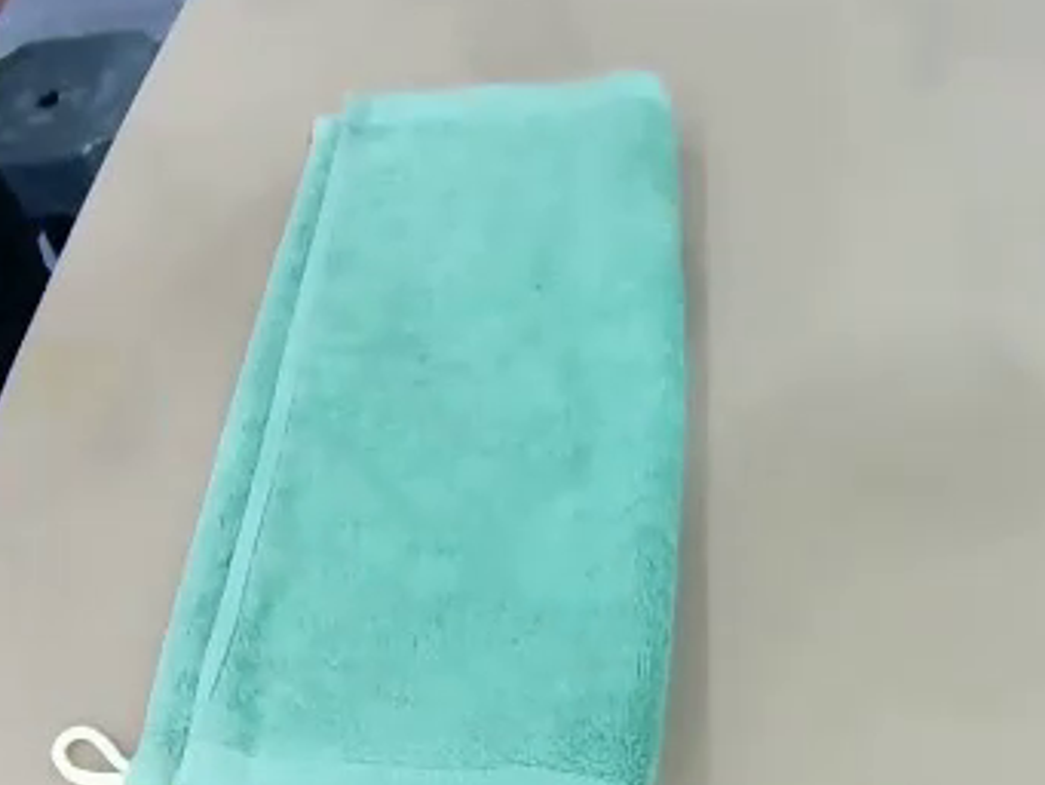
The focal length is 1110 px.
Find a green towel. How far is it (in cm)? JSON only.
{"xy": [415, 657], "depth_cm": 37.2}
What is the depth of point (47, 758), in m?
0.359
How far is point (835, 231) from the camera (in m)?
0.478
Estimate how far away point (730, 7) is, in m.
0.562
